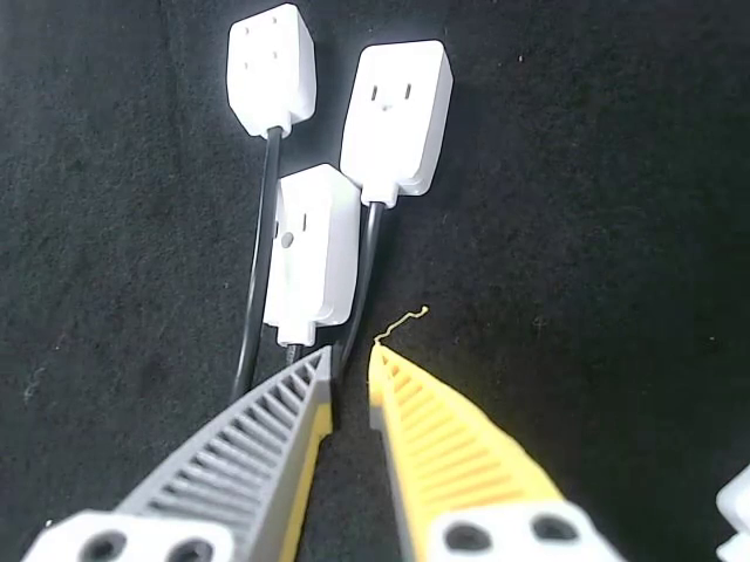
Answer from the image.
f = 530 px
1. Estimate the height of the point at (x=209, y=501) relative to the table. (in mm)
81 millimetres
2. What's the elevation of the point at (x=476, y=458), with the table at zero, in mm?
50 millimetres
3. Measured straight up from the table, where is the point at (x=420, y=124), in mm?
17 millimetres
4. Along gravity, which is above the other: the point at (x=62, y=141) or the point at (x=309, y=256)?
the point at (x=309, y=256)
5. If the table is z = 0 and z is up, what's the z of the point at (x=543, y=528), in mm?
63 millimetres
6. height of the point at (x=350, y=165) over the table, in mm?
16 millimetres
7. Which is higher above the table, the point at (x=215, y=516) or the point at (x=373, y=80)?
the point at (x=215, y=516)
